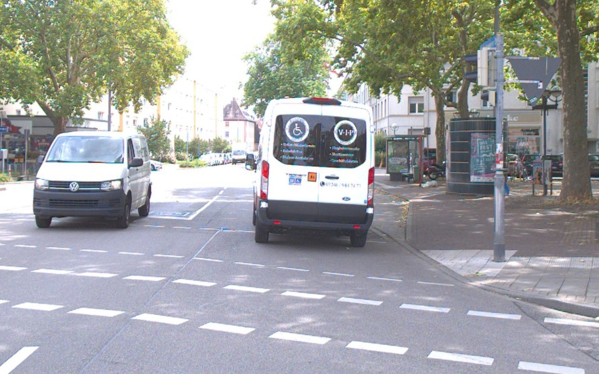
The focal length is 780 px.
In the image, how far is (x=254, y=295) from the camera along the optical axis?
8.63m

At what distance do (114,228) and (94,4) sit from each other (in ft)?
122

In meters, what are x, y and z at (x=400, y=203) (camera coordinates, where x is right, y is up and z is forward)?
(3.56, -0.56, 27.84)

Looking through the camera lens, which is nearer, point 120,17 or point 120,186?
point 120,186

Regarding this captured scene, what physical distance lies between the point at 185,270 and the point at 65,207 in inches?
236

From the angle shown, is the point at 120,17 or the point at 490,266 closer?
the point at 490,266

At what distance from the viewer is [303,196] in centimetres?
1263

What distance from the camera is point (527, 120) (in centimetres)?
6338

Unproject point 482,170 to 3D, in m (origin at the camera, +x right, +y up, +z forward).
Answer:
(6.68, 0.59, 28.67)

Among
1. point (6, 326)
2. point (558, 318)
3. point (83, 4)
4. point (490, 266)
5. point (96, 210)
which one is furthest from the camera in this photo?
point (83, 4)

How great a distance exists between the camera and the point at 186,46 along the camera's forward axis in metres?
56.9

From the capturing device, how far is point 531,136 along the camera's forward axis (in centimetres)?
6350

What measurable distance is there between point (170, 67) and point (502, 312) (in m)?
48.8

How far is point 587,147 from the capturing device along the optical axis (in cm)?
2347

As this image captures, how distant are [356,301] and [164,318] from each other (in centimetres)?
233

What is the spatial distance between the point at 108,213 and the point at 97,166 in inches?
39.8

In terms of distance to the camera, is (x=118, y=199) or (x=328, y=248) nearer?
(x=328, y=248)

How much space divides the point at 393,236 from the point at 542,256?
433 cm

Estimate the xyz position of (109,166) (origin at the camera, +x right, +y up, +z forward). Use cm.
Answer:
(-394, 39, 1605)

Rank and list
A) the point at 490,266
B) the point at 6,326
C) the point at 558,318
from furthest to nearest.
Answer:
the point at 490,266 > the point at 558,318 > the point at 6,326

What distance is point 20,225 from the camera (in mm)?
16442

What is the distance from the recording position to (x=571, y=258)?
12.0 meters

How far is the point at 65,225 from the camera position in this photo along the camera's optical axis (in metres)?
16.6
